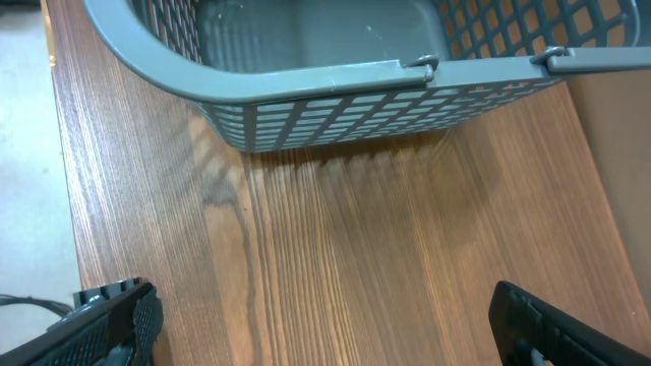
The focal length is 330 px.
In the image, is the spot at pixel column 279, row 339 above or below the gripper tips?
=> Below.
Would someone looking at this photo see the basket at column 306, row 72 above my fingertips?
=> Yes.
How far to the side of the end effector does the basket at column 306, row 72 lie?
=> 1.0 cm left.
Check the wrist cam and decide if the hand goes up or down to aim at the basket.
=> Up.
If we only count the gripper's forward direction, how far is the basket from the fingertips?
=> 11.0 cm.
